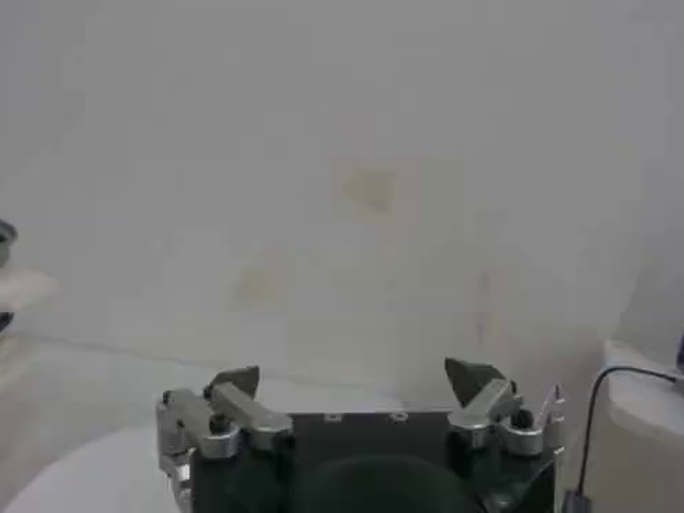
The estimated depth of pixel 567,25 from the camera is 649 millimeters.
Of pixel 613,285 and pixel 163,91, the camera is closer to pixel 163,91.
Measured from the camera, the closer of pixel 109,25 and pixel 517,297 is pixel 109,25.
From the lens, pixel 222,148 is about 647 millimeters away.
Pixel 109,25 and pixel 222,148 sit about 215 millimeters from each other.
